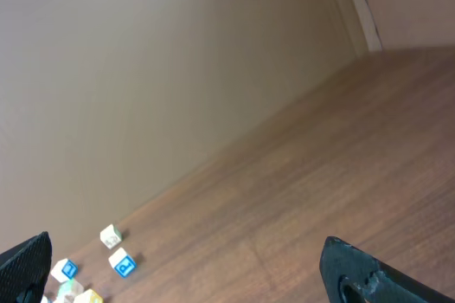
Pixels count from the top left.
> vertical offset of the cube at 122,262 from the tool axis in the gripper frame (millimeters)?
Move the gripper 295 mm down.
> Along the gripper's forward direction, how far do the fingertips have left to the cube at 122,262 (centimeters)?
Roughly 26.8 cm.
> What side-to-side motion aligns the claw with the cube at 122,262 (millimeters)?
Something like 107 mm left.
